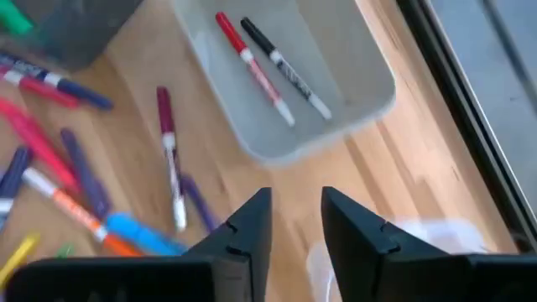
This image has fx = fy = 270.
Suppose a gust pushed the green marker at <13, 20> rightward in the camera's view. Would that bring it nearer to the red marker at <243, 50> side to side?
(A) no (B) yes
B
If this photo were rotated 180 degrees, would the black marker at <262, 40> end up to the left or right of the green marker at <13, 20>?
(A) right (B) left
B
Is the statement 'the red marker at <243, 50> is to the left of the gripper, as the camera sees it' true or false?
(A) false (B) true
B
